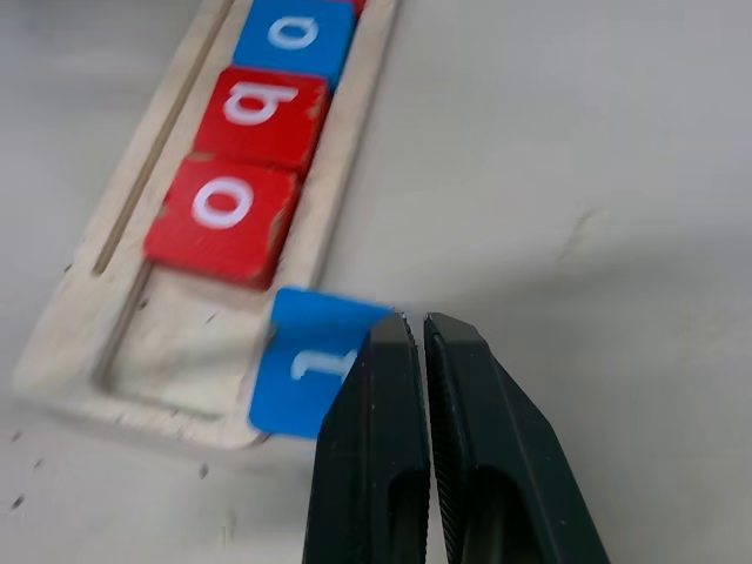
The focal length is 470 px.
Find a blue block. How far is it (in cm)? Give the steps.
Position in the image: (290, 35)
Endpoints: (246, 23), (347, 47)
Span in the image = √((347 − 246)² + (47 − 23)²) = 104 px
True span ≈ 3.1 cm
Depth = focal length × true span ÷ span in the image = 470 × 3.1 ÷ 104 = 14.0 cm
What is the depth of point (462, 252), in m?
0.12
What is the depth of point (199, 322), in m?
0.12
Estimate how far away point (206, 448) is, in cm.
10.6
